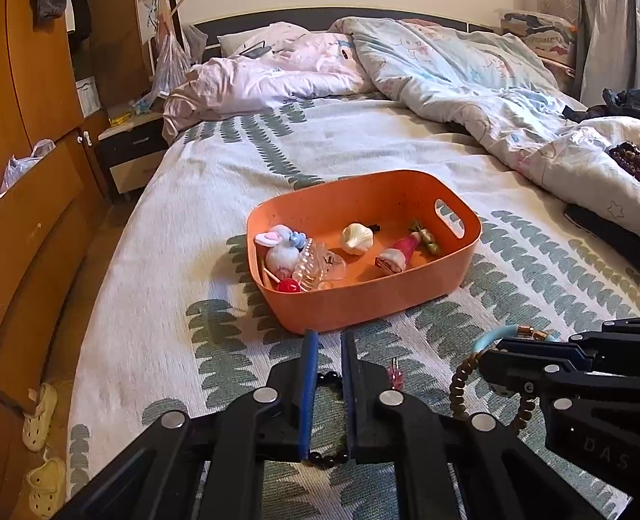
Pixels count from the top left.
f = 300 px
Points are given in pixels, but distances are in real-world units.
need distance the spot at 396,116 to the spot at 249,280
65.5 centimeters.
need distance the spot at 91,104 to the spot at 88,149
34.0 centimeters.
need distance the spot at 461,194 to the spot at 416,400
38.6 centimeters.
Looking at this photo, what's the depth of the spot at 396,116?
73.2 centimeters.
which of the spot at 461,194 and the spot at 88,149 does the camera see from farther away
The spot at 88,149.
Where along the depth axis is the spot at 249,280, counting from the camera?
30.8 centimeters.
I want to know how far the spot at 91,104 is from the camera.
117.6 centimeters.
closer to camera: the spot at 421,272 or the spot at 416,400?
The spot at 416,400.
